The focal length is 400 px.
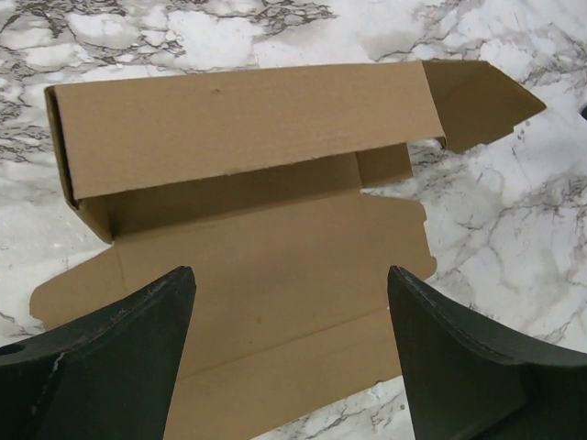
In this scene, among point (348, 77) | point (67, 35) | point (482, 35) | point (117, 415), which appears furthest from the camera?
point (482, 35)

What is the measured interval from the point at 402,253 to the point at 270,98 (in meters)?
0.17

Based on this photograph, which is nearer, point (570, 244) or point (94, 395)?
point (94, 395)

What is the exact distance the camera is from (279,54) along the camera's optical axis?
290 millimetres

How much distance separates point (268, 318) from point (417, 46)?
9.98 inches

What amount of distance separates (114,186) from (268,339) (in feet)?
0.50

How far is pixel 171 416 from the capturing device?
24.2 centimetres

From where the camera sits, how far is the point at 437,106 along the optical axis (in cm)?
28.4

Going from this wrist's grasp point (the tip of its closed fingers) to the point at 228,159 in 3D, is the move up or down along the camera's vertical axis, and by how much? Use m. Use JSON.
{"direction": "up", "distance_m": 0.046}

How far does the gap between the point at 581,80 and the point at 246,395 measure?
440 millimetres

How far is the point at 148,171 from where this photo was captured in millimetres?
162

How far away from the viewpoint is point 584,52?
1.318 ft

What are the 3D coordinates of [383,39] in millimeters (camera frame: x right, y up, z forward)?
(74, 147, 321)

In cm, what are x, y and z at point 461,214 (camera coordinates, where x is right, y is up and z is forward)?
(14.2, 0.4, 32.9)

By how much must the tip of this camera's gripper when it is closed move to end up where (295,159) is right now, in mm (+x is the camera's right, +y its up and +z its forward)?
(2, 48, 30)

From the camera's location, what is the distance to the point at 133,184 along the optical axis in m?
0.16

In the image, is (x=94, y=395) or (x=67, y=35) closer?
(x=94, y=395)

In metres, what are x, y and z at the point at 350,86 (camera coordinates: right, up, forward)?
(0.029, 0.066, 0.197)

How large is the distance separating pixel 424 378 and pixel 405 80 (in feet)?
0.52

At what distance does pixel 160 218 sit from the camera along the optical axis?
0.25 m

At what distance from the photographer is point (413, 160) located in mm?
319

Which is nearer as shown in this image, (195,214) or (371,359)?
(195,214)

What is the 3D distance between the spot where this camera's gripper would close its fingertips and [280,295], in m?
0.13

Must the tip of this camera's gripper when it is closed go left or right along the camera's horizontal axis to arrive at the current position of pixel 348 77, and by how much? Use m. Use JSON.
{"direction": "right", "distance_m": 0.029}

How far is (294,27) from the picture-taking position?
0.30m

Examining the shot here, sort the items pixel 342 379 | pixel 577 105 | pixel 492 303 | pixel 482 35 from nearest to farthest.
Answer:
1. pixel 342 379
2. pixel 492 303
3. pixel 482 35
4. pixel 577 105

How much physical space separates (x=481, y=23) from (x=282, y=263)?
29.0 centimetres
